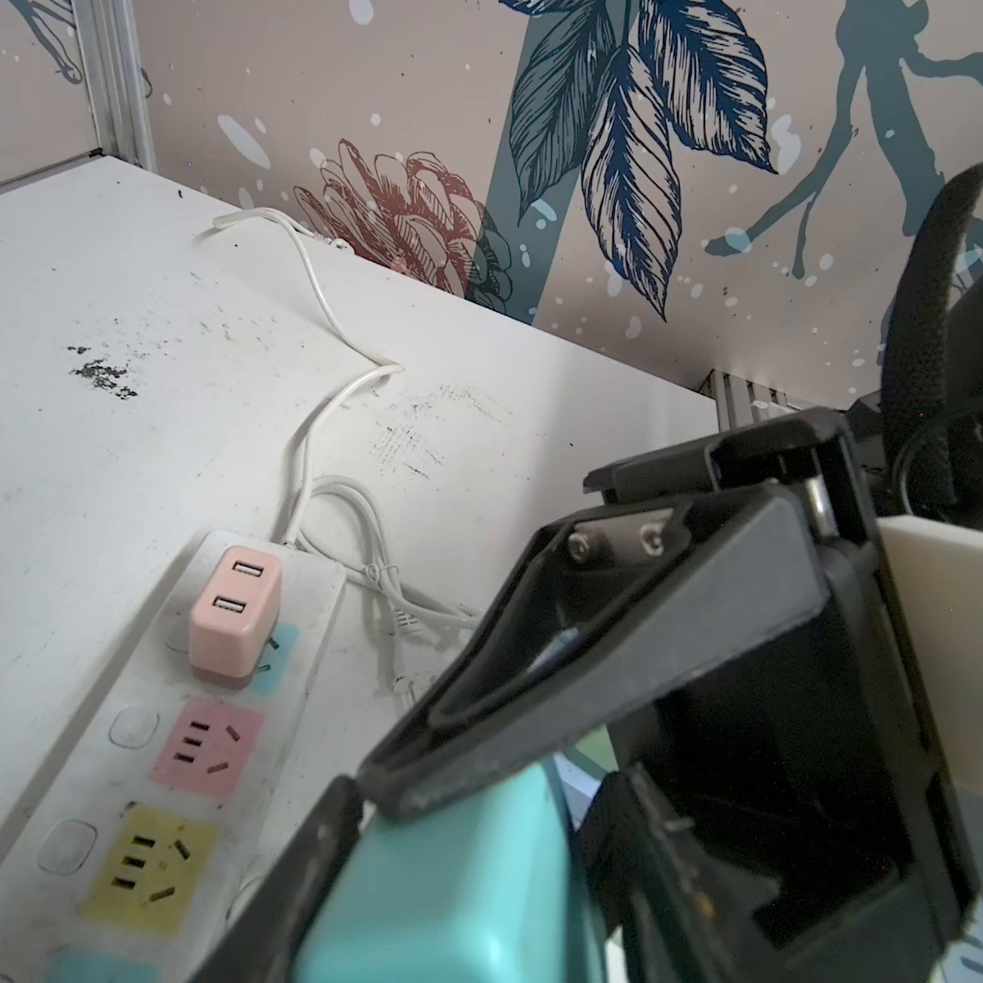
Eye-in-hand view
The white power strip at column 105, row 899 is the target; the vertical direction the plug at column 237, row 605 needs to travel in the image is down.
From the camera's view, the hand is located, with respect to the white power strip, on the right.
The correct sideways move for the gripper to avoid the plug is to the right.
